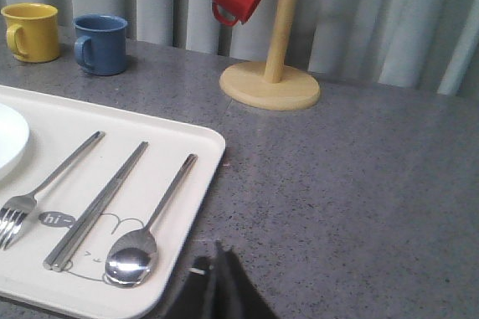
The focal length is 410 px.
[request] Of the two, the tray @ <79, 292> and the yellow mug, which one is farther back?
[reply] yellow mug
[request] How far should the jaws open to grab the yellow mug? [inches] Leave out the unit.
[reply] 2.9
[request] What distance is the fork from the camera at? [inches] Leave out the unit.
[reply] 13.1
